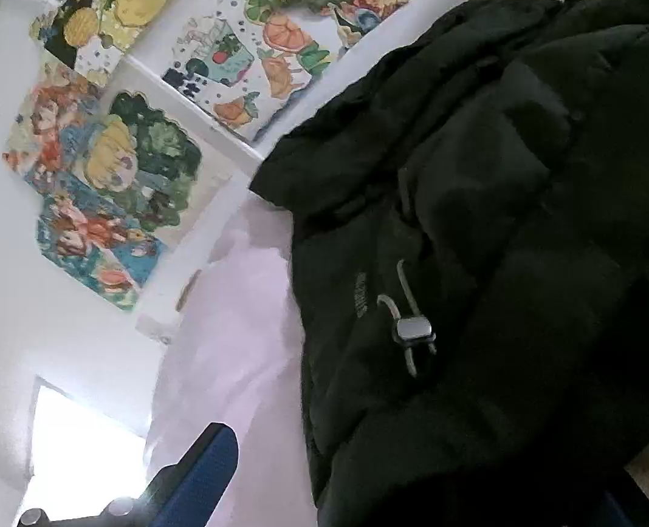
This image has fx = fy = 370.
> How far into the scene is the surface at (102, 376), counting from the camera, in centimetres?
101.0 centimetres
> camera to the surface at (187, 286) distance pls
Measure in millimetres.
869 millimetres
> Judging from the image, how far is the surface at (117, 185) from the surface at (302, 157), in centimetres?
55.2 centimetres
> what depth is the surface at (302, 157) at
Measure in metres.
0.480 metres
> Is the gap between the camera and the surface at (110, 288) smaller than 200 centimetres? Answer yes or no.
yes
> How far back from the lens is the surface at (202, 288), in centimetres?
48.9 centimetres
